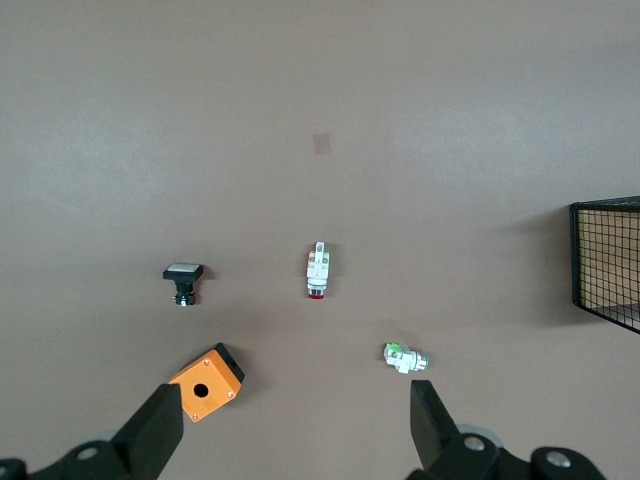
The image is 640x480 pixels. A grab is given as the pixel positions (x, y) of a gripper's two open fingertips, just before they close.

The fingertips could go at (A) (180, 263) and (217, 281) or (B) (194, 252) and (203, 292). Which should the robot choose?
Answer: B

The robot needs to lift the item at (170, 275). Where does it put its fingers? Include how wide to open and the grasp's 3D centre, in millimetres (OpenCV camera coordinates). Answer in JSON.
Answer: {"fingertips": [[166, 284], [210, 264]], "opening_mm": 76, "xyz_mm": [-205, 47, 590]}

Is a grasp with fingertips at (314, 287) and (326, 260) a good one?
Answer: No

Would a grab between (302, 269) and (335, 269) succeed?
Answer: Yes

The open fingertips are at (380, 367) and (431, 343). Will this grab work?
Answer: Yes

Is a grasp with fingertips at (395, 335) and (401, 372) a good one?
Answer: Yes

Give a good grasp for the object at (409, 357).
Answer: [[378, 354], [429, 357]]

